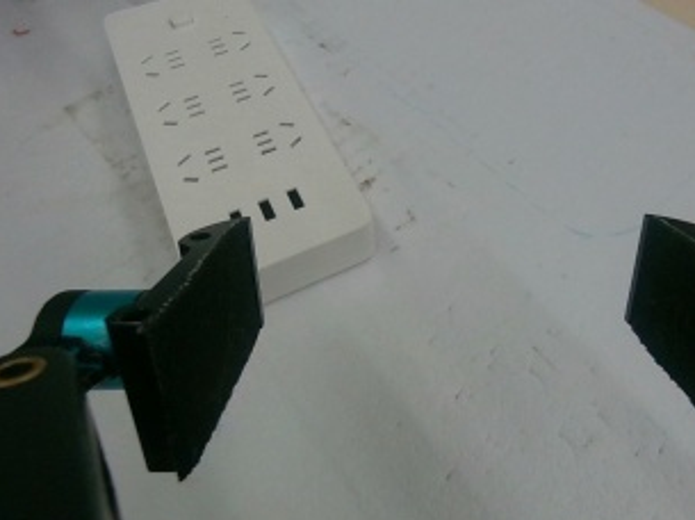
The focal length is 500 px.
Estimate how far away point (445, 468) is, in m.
0.200
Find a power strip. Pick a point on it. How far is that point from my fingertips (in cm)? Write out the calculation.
Where the fingertips would meet: pixel (444, 302), depth ~ 11.2 cm
Power strip: pixel (242, 153), depth ~ 24.3 cm
Forward = object depth - fingertip depth = 24.3 - 11.2 = 13.1 cm
Right of the fingertips ~ -8.9 cm
Down from the fingertips ~ -6.5 cm
Straight-line distance = sqrt(forward**2 + right**2 + down**2) = sqrt(13.1**2 + (-8.9)**2 + (-6.5)**2) = 17.1 cm
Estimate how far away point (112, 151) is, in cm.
28.3
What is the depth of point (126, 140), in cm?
28.7
